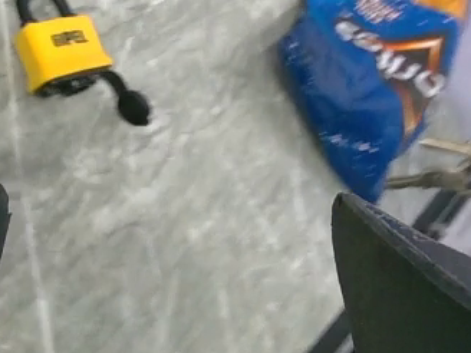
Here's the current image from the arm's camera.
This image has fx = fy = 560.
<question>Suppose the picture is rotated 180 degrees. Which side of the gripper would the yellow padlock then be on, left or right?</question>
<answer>right</answer>
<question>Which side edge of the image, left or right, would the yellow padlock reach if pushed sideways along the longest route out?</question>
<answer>right</answer>
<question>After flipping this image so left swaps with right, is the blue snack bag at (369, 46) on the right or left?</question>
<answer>left</answer>
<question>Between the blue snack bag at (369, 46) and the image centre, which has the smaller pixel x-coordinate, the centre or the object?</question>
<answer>the centre</answer>
